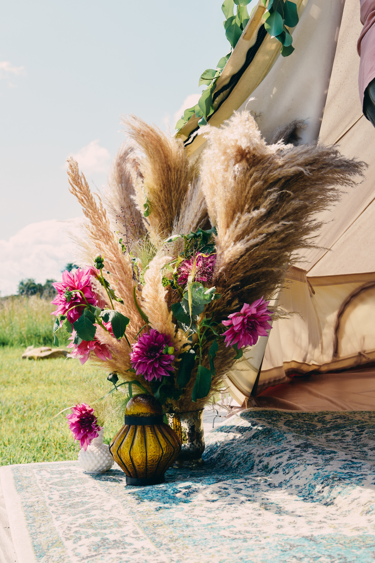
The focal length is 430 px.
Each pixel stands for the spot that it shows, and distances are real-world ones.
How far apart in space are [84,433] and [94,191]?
0.85 meters

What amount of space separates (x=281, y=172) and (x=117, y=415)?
101 cm

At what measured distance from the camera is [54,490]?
4.67 ft

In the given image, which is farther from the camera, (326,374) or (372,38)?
(326,374)

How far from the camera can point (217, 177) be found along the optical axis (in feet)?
4.55

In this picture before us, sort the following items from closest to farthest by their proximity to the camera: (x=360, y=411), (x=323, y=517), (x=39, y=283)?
(x=323, y=517), (x=360, y=411), (x=39, y=283)

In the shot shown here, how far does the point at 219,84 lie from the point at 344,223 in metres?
1.26

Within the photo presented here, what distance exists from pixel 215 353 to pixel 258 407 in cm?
86

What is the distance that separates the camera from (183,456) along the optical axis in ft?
5.23

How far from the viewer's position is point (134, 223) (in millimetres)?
1629

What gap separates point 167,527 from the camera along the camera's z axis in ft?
3.36

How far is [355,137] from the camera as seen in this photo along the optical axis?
6.89 ft

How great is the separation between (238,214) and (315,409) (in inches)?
57.2

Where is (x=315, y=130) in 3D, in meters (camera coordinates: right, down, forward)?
(0.47, -0.56, 1.61)

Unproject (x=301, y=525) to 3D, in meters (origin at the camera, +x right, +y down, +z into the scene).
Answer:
(0.26, 0.56, 1.00)

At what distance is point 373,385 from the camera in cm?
269

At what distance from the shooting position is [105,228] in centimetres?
141

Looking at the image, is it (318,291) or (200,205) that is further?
(318,291)

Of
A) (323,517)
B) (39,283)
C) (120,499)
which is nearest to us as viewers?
(323,517)

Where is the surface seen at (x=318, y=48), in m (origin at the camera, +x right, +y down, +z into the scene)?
(0.48, -0.86, 1.61)

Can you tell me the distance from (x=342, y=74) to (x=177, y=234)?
102 centimetres

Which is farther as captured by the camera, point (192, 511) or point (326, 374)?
point (326, 374)

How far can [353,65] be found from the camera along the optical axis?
1803mm
